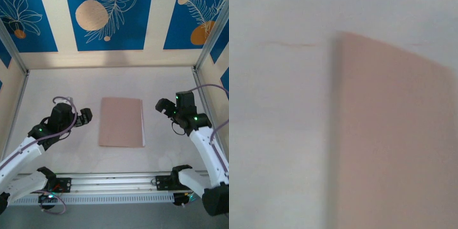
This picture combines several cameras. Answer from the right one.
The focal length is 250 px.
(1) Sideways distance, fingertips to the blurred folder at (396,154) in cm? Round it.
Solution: 8 centimeters right
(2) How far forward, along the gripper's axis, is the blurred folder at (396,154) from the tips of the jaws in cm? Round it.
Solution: Approx. 21 centimeters
